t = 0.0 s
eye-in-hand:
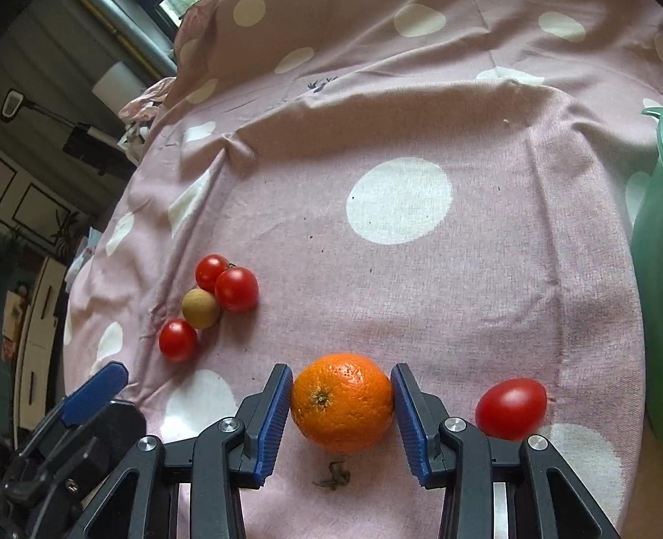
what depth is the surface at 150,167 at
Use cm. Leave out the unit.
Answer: 37.8
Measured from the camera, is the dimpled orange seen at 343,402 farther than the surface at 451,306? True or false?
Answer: False
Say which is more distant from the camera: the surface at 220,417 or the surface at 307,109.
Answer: surface at 307,109
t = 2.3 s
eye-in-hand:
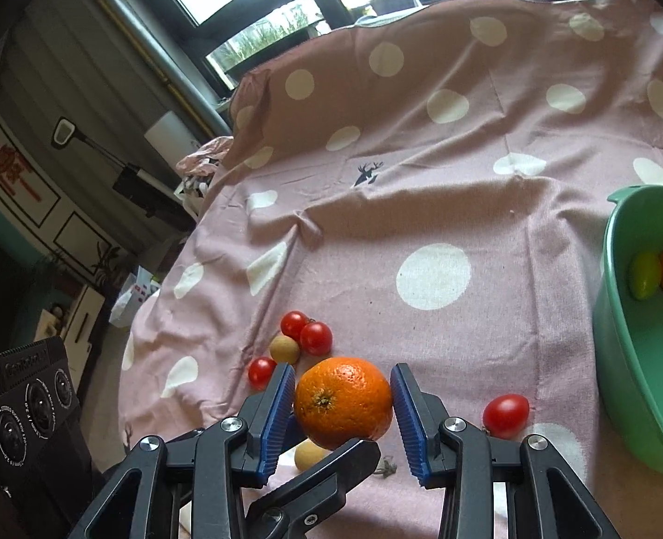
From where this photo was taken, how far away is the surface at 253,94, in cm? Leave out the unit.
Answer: 54.9
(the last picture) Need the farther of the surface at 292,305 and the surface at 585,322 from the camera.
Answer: surface at 292,305
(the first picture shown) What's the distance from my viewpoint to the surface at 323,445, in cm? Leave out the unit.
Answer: 9.8
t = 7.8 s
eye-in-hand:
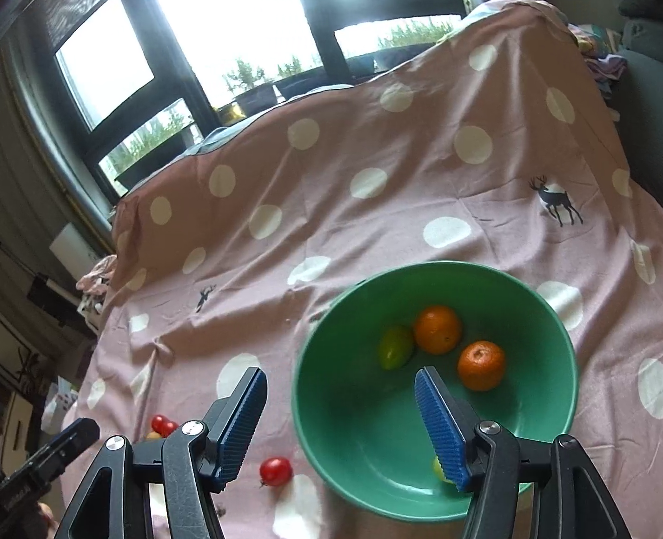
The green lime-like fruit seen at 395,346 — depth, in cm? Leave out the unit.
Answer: 25.1
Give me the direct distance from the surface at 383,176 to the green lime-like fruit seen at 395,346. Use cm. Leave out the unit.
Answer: 32.8
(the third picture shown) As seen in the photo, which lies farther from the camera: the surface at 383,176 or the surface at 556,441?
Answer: surface at 383,176
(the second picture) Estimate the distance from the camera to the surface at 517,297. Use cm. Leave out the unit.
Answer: 18.3
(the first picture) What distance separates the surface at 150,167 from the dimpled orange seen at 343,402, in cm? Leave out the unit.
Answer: 46.3
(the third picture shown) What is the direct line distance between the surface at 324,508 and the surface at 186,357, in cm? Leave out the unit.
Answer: 31.1
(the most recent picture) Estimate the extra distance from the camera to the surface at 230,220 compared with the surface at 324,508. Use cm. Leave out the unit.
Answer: 41.8
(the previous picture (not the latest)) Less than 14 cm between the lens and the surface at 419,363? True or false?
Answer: False
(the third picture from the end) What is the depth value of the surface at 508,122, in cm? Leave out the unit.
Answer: 15.0
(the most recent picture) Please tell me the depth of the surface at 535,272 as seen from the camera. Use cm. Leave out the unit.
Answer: 27.3
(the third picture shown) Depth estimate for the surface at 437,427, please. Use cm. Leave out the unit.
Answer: 7.9
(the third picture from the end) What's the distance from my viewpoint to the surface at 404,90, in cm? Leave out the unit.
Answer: 17.8
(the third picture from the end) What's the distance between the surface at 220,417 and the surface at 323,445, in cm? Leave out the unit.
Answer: 8.9
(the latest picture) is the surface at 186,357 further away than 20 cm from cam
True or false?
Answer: True
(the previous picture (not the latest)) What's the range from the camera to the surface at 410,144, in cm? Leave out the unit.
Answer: 38.2
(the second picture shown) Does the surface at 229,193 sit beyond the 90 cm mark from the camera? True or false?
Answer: False
